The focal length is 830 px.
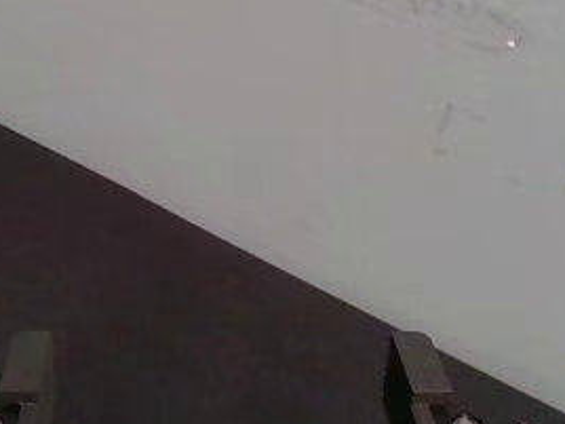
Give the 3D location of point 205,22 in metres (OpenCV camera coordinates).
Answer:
(-0.039, -0.097, 0.414)

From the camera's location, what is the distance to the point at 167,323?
0.38 metres

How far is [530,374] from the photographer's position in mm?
471

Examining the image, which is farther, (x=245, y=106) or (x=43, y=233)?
(x=245, y=106)

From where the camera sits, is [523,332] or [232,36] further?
[523,332]

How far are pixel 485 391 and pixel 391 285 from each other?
0.07 meters

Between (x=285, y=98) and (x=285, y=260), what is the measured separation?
9.4 centimetres

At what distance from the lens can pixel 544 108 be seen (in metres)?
0.41

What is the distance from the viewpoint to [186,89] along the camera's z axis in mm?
432

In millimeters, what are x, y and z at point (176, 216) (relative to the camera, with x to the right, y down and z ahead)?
(-59, 2, 455)

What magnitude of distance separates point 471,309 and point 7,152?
10.22 inches

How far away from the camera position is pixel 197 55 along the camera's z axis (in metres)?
0.42

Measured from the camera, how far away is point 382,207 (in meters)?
0.44

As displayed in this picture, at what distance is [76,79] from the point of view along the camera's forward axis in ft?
1.45

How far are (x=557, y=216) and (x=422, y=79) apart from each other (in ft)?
0.32

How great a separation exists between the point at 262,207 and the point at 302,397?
0.11m

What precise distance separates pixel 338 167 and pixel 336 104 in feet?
0.11

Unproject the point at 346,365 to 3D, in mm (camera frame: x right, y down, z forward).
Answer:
(29, 72, 414)

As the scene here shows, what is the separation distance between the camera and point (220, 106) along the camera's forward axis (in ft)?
1.42

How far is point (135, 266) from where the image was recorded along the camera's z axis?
405 millimetres
